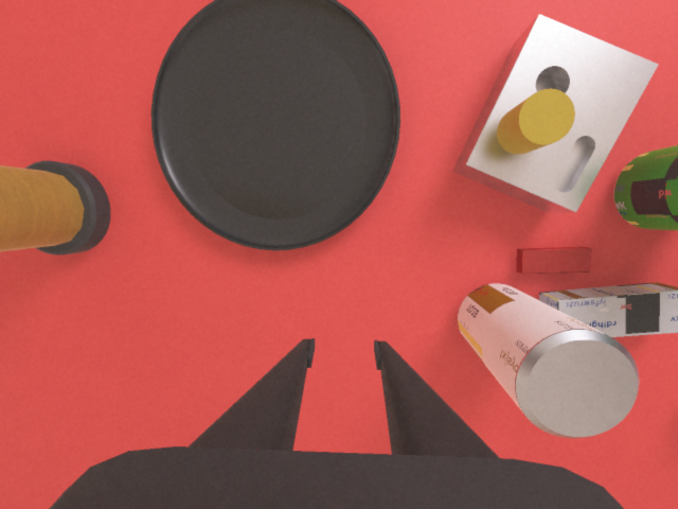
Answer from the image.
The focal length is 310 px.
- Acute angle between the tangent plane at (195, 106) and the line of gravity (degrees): 89 deg
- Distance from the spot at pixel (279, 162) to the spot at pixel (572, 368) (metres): 0.26 m
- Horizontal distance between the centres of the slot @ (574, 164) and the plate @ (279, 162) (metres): 0.24 m
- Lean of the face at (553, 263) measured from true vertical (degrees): 90 deg
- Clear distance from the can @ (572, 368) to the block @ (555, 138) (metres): 0.07 m
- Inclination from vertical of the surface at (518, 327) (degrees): 0 deg
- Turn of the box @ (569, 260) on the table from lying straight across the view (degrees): 2 deg
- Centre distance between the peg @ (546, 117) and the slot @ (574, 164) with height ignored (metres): 0.05 m
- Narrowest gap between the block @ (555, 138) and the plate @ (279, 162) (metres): 0.05 m
